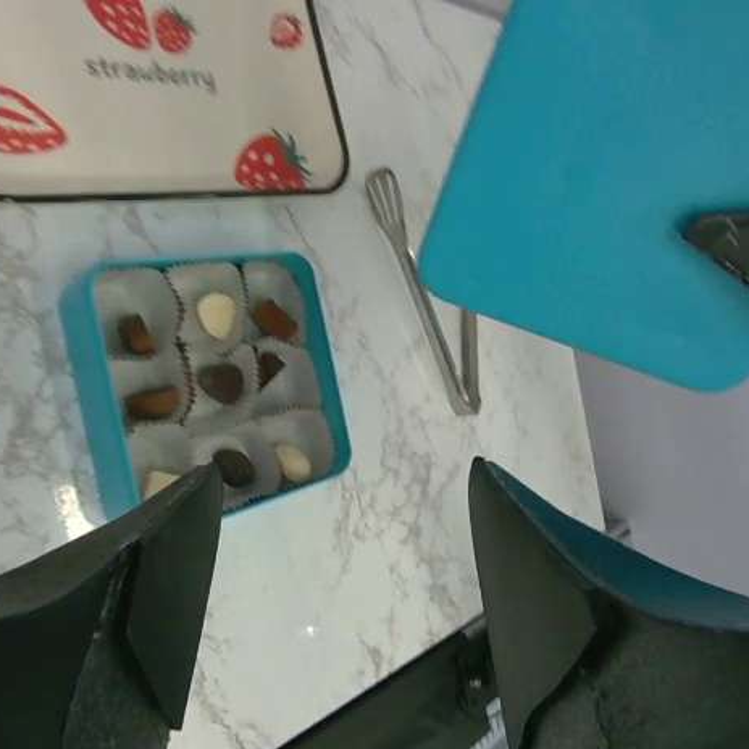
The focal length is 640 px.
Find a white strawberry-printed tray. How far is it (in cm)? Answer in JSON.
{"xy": [68, 97], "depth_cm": 44.8}
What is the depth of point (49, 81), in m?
0.44
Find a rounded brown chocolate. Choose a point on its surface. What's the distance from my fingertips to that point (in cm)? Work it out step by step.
Where the fingertips would meet: at (341, 469), depth ~ 14.9 cm
Rounded brown chocolate: at (236, 467), depth ~ 49.0 cm
Ahead = object depth - fingertip depth = 49.0 - 14.9 = 34.1 cm
Right of the fingertips ~ -8.5 cm
Down from the fingertips ~ 4.1 cm
Total distance = sqrt(ahead**2 + right**2 + down**2) = sqrt(34.1**2 + (-8.5)**2 + 4.1**2) = 35.4 cm
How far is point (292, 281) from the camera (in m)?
0.52
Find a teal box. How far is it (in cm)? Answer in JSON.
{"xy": [89, 354], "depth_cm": 40.3}
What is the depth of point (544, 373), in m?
0.81
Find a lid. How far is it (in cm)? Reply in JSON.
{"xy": [631, 117], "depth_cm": 26.5}
